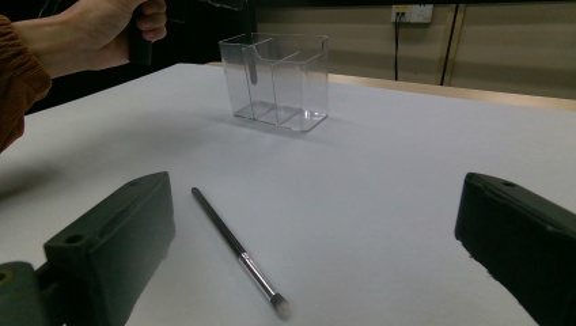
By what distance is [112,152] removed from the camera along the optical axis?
362 millimetres

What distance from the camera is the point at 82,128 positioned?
1.429ft

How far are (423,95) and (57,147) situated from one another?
50.5 cm

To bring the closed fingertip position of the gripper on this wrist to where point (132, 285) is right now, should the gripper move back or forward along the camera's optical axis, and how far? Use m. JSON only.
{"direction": "back", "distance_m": 0.046}

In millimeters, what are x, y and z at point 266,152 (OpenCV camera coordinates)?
(-22, -12, 330)

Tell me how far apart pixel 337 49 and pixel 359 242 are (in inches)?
60.12

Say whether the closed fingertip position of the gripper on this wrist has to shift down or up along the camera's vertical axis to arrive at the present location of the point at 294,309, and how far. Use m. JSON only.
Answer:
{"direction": "down", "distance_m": 0.079}

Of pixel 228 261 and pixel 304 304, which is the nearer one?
pixel 304 304

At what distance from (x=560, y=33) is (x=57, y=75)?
1538 millimetres

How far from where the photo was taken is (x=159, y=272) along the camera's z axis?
207mm

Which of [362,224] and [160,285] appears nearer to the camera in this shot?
[160,285]

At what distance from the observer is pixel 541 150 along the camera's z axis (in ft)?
0.936

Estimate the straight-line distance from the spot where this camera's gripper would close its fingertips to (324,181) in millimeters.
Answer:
166

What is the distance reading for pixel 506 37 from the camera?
118.3 centimetres

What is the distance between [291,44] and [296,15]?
138.9cm

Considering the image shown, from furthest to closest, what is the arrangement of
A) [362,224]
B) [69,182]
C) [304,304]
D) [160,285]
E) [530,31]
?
[530,31] > [69,182] > [362,224] > [160,285] > [304,304]

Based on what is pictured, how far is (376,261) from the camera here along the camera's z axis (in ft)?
0.651

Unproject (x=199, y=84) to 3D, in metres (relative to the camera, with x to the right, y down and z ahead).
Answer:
(-0.168, -0.150, 0.561)

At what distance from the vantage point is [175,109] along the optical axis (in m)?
0.465

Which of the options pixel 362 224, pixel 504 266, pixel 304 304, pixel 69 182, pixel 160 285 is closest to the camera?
pixel 504 266

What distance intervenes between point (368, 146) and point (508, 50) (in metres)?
1.283

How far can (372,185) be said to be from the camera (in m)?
0.265

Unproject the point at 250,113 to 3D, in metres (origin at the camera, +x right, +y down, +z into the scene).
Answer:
(-0.049, -0.068, 0.397)

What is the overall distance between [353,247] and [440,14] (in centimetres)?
139.6

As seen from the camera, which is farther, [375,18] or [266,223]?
[375,18]

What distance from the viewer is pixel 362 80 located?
1.822 ft

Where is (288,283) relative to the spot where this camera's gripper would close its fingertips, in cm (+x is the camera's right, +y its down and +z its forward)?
(-0.8, 6.9, 7.9)
